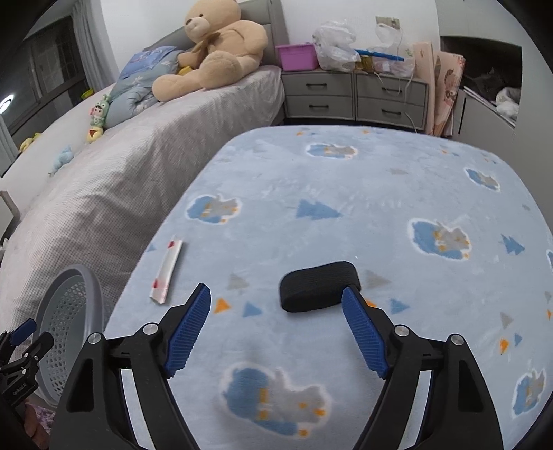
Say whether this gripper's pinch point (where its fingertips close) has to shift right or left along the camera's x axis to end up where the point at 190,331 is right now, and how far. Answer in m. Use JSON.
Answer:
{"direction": "left", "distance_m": 0.040}

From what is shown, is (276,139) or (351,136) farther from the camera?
(276,139)

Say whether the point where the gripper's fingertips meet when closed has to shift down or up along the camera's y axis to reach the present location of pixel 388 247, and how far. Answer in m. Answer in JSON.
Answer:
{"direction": "up", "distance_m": 0.020}

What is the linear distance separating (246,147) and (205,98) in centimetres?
49.5

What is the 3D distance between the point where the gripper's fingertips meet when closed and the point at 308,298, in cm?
3.5

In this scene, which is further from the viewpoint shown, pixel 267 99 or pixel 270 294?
pixel 267 99

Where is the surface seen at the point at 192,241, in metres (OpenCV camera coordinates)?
(-0.105, 0.012, 0.249)

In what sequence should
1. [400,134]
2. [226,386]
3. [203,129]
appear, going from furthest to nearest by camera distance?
[203,129], [400,134], [226,386]

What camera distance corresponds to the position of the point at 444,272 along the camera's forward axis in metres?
0.16

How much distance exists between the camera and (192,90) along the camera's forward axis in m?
0.92

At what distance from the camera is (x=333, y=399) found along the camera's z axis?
120 mm

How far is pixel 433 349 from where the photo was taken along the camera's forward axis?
59mm

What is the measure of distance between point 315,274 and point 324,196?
138 millimetres

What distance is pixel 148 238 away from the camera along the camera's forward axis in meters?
0.51

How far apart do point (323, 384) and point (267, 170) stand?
0.961 ft

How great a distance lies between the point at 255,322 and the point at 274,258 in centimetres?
6.8

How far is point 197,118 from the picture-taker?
1.996 ft

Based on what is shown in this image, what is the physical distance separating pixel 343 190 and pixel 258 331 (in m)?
0.20

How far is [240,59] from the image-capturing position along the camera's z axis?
84.8cm

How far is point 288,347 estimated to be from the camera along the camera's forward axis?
155 millimetres

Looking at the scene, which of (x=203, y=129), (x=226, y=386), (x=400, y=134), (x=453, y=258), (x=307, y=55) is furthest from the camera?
(x=307, y=55)

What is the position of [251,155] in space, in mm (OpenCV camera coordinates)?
(-45, -137, 364)

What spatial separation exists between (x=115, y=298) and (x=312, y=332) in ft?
1.72

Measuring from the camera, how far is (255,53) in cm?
92.2

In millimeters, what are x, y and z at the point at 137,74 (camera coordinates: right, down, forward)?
(-1005, -1135, 952)

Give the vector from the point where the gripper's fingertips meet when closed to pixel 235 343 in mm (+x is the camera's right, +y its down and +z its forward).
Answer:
(-36, 60, 33)
